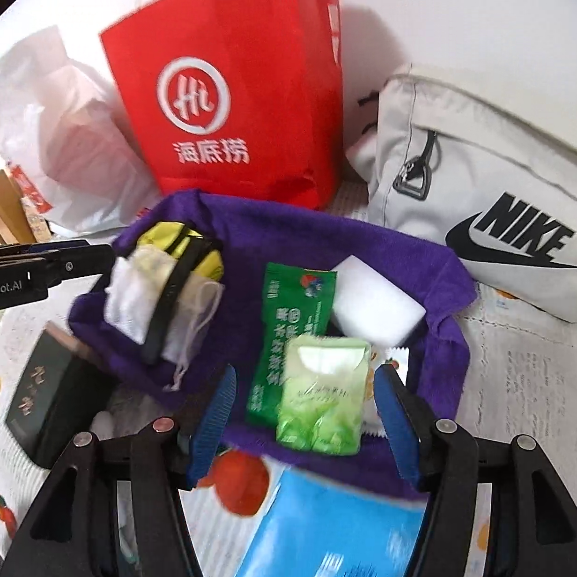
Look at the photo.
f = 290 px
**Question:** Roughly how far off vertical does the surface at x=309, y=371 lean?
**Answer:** approx. 71°

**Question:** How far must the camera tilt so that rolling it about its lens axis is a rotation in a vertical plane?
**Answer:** approx. 53°

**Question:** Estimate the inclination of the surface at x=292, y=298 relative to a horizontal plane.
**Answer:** approx. 16°

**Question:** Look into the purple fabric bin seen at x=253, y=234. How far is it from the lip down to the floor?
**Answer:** approx. 0.034m

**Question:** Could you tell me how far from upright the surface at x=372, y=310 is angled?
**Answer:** approx. 85°

